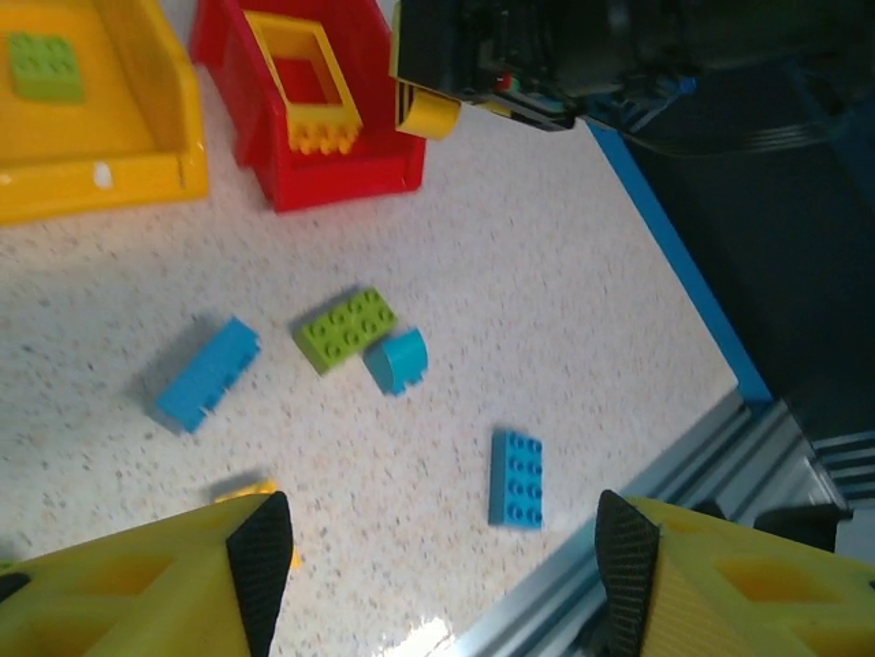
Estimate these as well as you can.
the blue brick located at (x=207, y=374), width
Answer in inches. 1 in.
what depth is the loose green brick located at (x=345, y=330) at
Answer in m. 0.34 m.
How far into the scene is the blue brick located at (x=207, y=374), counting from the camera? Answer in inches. 11 in.
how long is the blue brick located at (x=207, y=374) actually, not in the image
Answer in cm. 6 cm.
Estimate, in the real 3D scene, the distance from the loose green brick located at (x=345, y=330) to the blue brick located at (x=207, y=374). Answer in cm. 9 cm.
